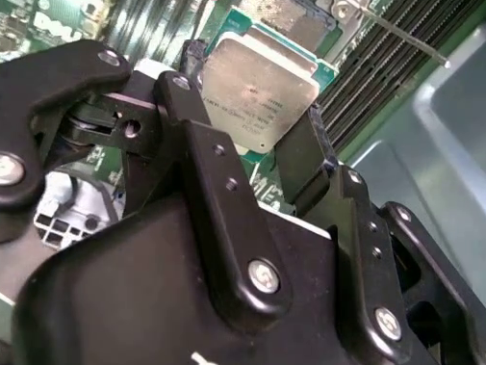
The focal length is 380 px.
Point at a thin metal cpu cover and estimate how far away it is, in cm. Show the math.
Location: (259, 86)
Edge pixels: (207, 61), (299, 118)
Size in pixels = sqrt((299 - 207)^2 + (118 - 61)^2) = 108 px
Actual size: about 4.3 cm
Distance = focal length * actual size / size in pixels = 380 * 4.3 / 108 = 15.1 cm
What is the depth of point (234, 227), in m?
0.07
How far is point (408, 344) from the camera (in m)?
0.07
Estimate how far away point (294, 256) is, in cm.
8.6
